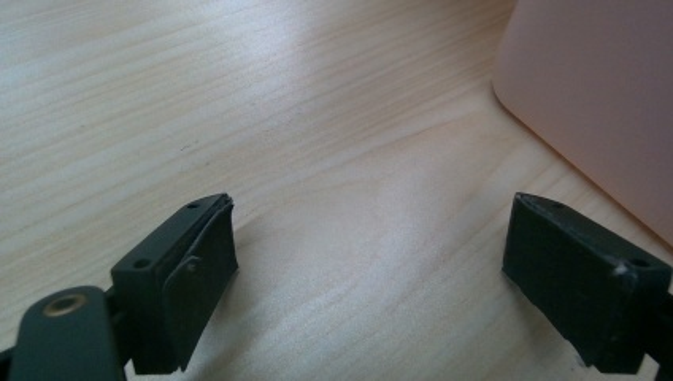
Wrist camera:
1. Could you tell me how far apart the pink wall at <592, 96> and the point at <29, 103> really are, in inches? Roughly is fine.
8 inches
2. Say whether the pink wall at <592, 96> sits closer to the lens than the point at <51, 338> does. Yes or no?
No
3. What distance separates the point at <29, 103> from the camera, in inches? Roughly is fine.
5 inches
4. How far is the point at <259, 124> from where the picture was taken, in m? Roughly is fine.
0.13 metres
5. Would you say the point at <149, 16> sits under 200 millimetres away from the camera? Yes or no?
Yes
